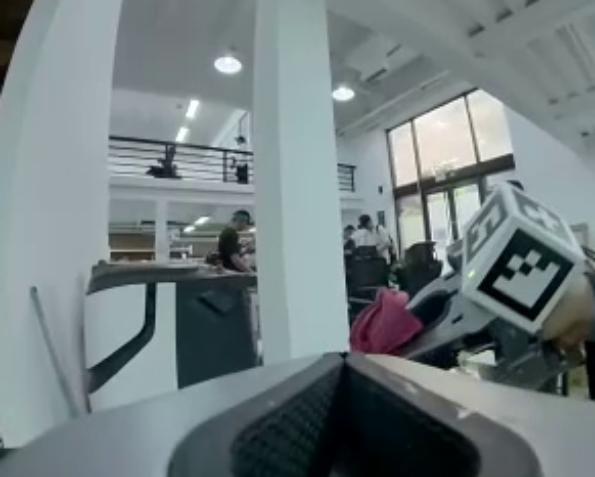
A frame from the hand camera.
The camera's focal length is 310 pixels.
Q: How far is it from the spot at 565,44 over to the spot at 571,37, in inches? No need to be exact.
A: Around 3 in.
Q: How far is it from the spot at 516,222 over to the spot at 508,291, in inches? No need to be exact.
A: Around 2 in.
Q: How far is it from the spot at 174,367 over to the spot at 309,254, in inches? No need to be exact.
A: Around 29 in.
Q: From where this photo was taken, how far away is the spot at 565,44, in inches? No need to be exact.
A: That's 66 in.
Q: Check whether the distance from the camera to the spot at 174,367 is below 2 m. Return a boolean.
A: true
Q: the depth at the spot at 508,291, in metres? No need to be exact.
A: Estimated at 0.18 m.
